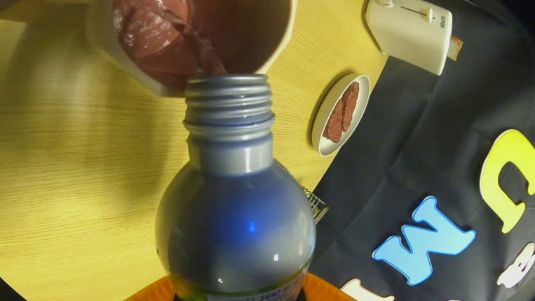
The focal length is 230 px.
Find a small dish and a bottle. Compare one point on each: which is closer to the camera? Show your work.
Small dish: at (326, 147), depth: about 50.6 cm
Bottle: at (235, 226), depth: about 7.0 cm
Compare the depths: 7.0 < 50.6
Answer: bottle
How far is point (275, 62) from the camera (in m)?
0.268
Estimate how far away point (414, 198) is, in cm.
60.7
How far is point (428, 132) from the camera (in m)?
0.537
